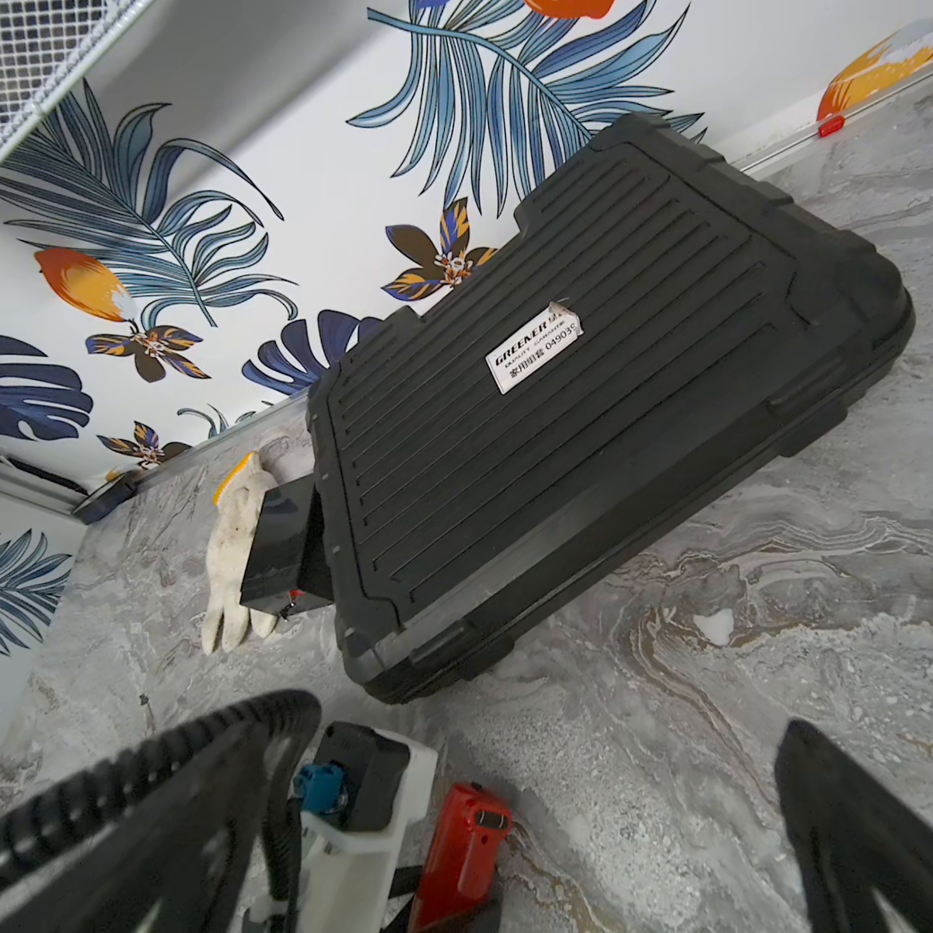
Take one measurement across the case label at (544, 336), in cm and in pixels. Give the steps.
True size ≈ 6.6 cm
Edge pixels: (494, 377), (574, 313)
Apparent size = sqrt((574 - 494)^2 + (377 - 313)^2) = 102 px
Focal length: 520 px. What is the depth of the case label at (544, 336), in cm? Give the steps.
Depth = focal length * true size / apparent size = 520 * 6.6 / 102 = 33.6 cm
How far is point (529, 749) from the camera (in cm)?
31.1
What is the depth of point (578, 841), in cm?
27.8
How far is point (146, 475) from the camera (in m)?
0.768
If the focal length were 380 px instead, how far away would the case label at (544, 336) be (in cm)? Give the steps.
Depth = focal length * true size / apparent size = 380 * 6.6 / 102 = 24.6 cm
